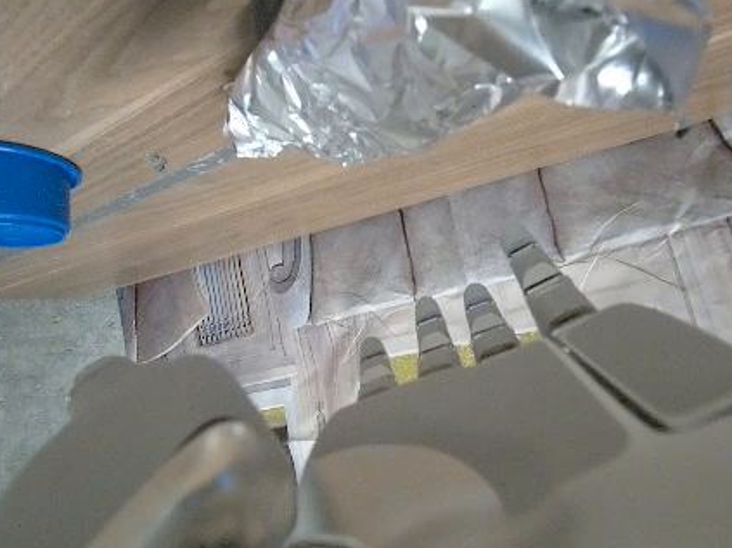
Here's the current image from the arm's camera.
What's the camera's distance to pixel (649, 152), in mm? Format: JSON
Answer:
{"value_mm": 395}
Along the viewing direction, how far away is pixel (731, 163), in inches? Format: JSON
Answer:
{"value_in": 14.2}
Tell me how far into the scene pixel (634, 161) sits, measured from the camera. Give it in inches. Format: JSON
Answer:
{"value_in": 15.8}
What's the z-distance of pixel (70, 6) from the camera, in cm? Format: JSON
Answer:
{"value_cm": 16.6}
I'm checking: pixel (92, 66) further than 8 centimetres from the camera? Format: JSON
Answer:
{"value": true}
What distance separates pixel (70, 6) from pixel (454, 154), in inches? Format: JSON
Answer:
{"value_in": 11.5}
